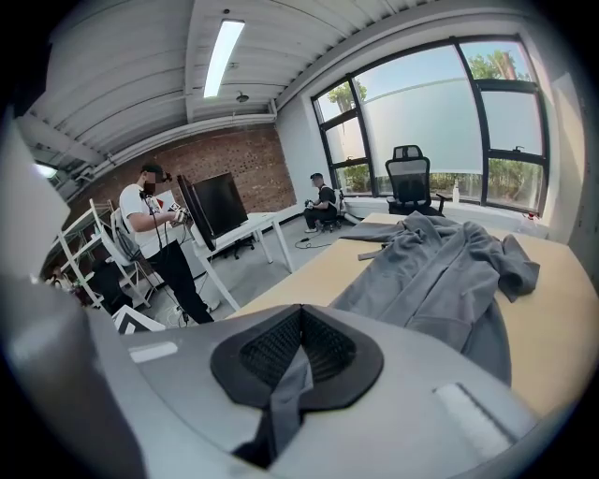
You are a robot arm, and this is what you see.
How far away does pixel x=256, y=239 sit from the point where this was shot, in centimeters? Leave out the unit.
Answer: 284.6
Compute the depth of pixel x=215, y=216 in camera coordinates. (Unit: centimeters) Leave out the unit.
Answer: 104.7
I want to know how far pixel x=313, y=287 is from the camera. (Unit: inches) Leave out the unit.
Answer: 14.4
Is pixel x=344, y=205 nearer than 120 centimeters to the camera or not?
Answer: no
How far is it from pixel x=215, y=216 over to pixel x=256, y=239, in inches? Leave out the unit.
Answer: 72.1
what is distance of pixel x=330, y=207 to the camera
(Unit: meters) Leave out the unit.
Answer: 2.212
